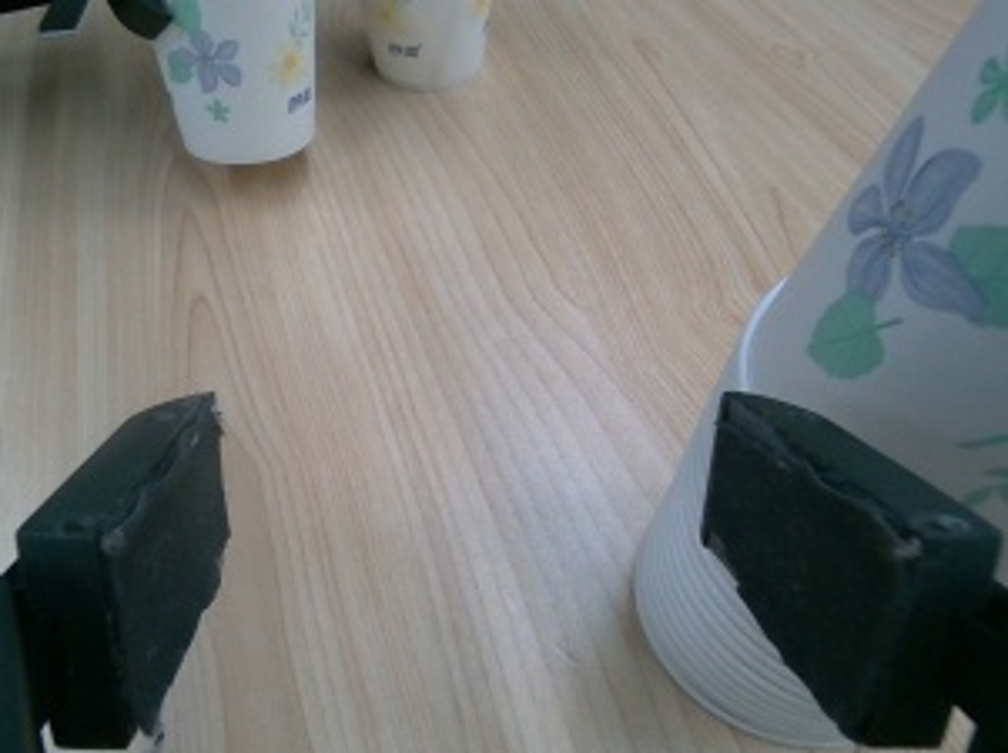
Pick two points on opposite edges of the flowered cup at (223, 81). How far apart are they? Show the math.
Actual size ≈ 5.4 cm
Edge pixels: (165, 81), (313, 81)
Apparent size = 313 - 165 = 148 px
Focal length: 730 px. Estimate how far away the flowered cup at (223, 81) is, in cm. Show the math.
Distance from the camera = focal length × actual size / apparent size = 730 × 5.4 / 148 = 26.6 cm
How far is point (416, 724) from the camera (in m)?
0.184
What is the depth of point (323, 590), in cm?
20.6
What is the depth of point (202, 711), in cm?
19.0
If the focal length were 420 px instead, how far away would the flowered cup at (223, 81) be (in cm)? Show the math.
Distance from the camera = focal length × actual size / apparent size = 420 × 5.4 / 148 = 15.3 cm
